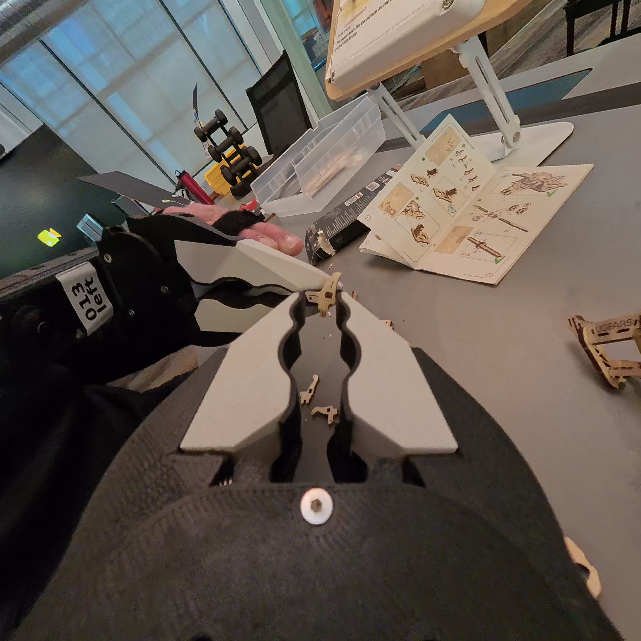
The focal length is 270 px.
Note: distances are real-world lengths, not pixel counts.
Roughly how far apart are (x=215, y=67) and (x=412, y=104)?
3079 millimetres

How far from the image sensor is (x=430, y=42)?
24.6 centimetres

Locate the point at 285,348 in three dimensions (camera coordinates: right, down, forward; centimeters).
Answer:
(-1.3, 1.0, 9.7)

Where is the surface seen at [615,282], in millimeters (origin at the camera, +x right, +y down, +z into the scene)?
(204, -26, 186)

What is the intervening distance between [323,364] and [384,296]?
0.10 metres

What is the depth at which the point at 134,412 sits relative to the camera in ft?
0.94

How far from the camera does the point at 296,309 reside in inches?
4.71

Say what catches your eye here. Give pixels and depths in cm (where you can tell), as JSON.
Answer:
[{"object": "clear plastic tray", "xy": [322, 166]}, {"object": "grey table", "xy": [485, 347], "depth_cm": 20.6}, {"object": "open instruction booklet", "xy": [468, 204], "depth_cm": 31.7}]

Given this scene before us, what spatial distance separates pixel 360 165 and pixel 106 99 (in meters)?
4.92

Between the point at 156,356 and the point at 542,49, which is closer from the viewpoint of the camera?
the point at 156,356

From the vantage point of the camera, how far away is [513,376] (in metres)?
0.18

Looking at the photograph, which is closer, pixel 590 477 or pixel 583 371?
pixel 590 477

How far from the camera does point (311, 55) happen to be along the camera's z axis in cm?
422.8

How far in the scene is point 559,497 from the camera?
0.452ft

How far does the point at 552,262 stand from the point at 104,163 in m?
5.29

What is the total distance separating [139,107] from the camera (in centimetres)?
376.3

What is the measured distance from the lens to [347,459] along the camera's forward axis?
0.682 feet

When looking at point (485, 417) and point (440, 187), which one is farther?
point (440, 187)
